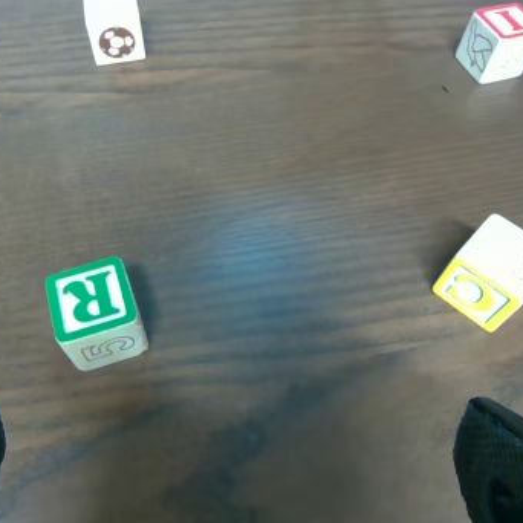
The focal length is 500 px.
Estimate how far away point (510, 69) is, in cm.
28.8
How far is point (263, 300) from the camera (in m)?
0.217
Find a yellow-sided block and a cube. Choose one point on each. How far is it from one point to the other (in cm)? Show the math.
Yellow-sided block: at (471, 292), depth ~ 20.0 cm
Cube: at (505, 32), depth ~ 27.0 cm
Difference in the image plane ~ 14.7 cm
Depth difference = 27.0 - 20.0 = 7.0 cm
Total distance = sqrt(difference in the image plane**2 + depth difference**2) = sqrt(14.7**2 + 7.0**2) = 16.3 cm
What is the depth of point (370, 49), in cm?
31.1
